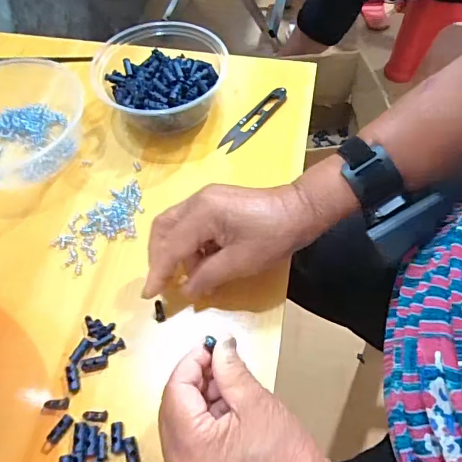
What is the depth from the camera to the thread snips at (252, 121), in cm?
48.3
